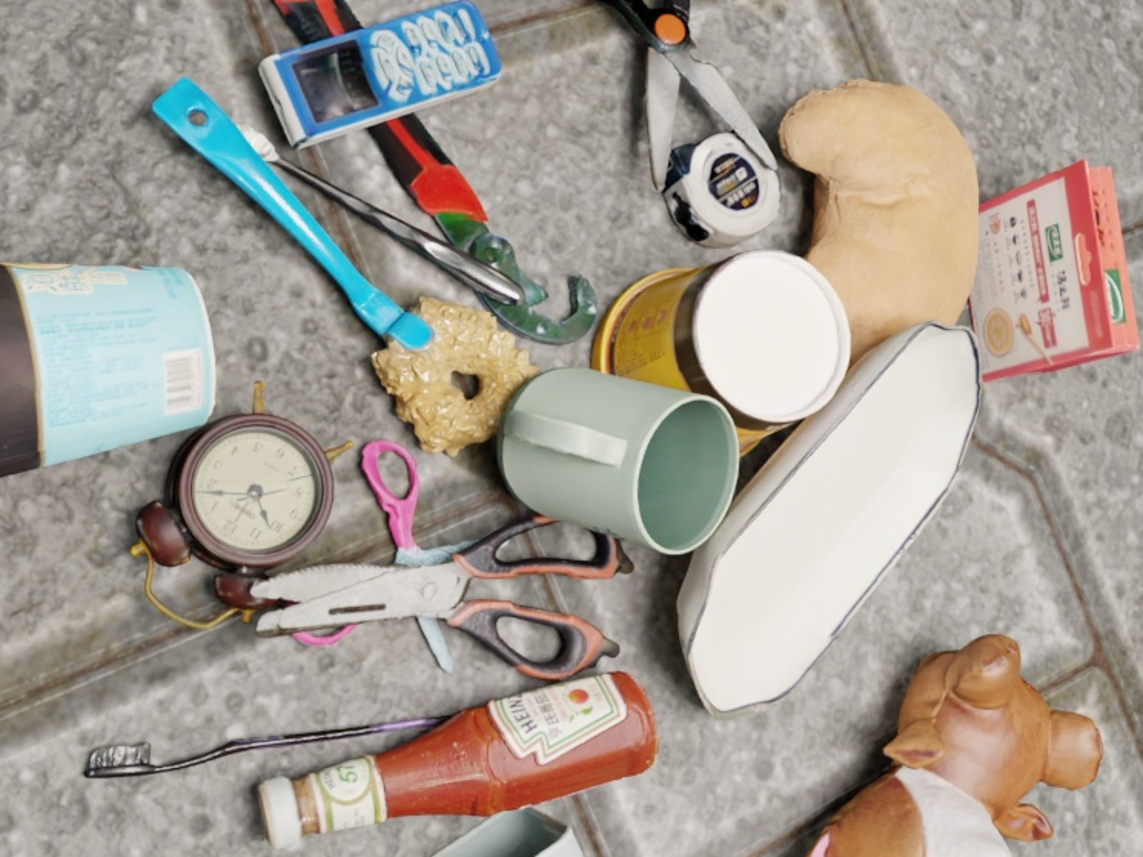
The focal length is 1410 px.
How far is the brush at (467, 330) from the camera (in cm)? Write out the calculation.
Edges: (186, 78), (479, 442)
True size across the line of sight: about 24.6 cm
Size in the image = sqrt((479 - 186)^2 + (442 - 78)^2) = 467 px
Depth = focal length * true size / size in the image = 1410 * 24.6 / 467 = 74.3 cm
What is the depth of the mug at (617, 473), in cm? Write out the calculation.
Edges: (497, 430), (735, 489)
True size across the line of sight: about 12.6 cm
Size in the image = sqrt((735 - 497)^2 + (489 - 430)^2) = 245 px
Depth = focal length * true size / size in the image = 1410 * 12.6 / 245 = 72.5 cm
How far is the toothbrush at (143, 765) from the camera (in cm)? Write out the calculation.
Edges: (87, 756), (439, 723)
True size across the line of sight: about 18.1 cm
Size in the image = sqrt((439 - 87)^2 + (756 - 723)^2) = 354 px
Depth = focal length * true size / size in the image = 1410 * 18.1 / 354 = 72.1 cm
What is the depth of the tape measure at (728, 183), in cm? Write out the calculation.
Edges: (661, 190), (780, 190)
True size across the line of sight: about 7.0 cm
Size in the image = 780 - 661 = 119 px
Depth = focal length * true size / size in the image = 1410 * 7.0 / 119 = 82.9 cm
